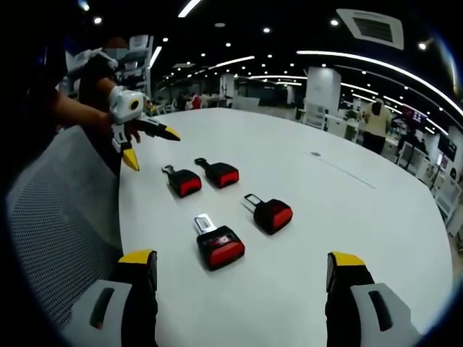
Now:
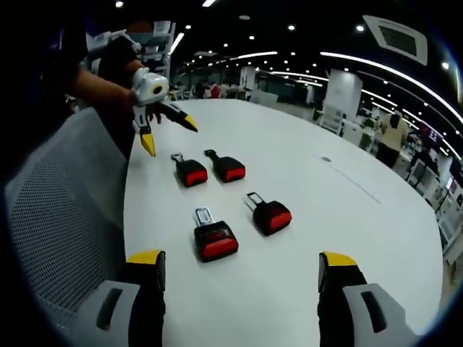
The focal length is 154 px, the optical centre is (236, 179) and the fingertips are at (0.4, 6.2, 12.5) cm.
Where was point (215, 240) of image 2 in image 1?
[220, 245]
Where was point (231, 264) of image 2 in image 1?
[239, 268]
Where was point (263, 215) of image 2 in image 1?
[264, 214]
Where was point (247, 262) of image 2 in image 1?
[255, 263]
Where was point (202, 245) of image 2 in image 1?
[207, 252]
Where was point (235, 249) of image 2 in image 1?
[242, 252]
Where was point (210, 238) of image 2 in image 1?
[215, 244]
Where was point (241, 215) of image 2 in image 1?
[242, 217]
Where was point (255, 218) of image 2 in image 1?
[255, 219]
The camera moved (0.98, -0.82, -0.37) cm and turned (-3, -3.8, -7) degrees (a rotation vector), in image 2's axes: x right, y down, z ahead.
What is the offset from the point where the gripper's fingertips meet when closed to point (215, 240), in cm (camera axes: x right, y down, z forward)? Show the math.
Match in image 1: (220, 245)
Lens distortion: small
Without the rotation = (220, 245) rotated by (3, 3.8, 7) degrees = (223, 234)
Parallax in x = 223 − 215 = 8 px, too small to triangulate
Estimated depth ≈ 18.2 cm
Right of the camera ≈ -2.7 cm
Down from the camera ≈ 7.6 cm
From the fingertips = (right, down, depth) − fingertips = (-2.7, 7.6, 18.2) − (0.4, 6.2, 12.5) = (-3.1, 1.4, 5.7) cm
Between the fingers? no
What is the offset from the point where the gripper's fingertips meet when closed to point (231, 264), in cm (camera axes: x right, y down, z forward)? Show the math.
Match in image 1: (239, 268)
Lens distortion: too large to triangulate
Estimated depth ≈ 18.2 cm
Right of the camera ≈ -0.7 cm
Down from the camera ≈ 11.4 cm
From the fingertips = (right, down, depth) − fingertips = (-0.7, 11.4, 18.2) − (0.4, 6.2, 12.5) = (-1.1, 5.2, 5.7) cm
Between the fingers? no
